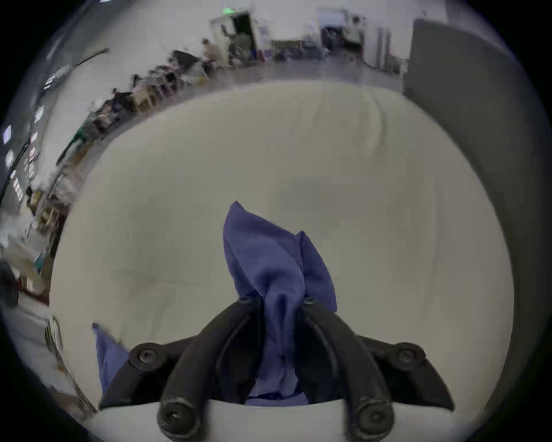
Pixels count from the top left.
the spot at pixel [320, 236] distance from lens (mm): 237
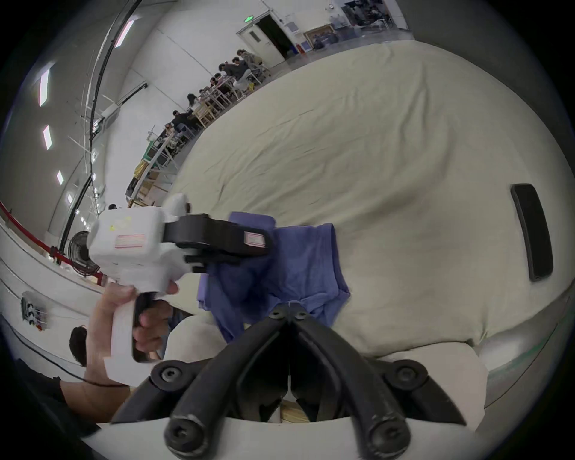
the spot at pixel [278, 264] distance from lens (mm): 249
